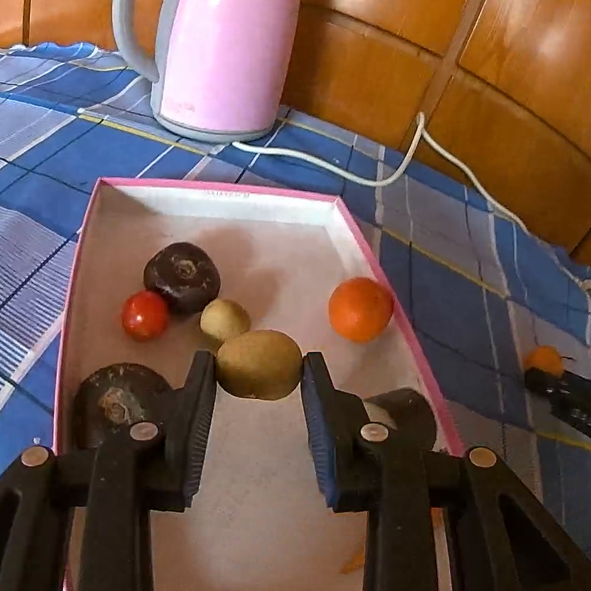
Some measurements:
Would swinging the camera right bring the red tomato at (145, 308) closer to the middle of the image?

no

If the items were listed from top to bottom as they appear in the image, would the pink kettle come before the red tomato at (145, 308)?

yes

Suppose someone insists the pink kettle is not closer to the camera than the red tomato at (145, 308). Are they wrong or right?

right

If you set aside whichever of the pink kettle and the red tomato at (145, 308) is farther from the camera, is the pink kettle what remains?

no

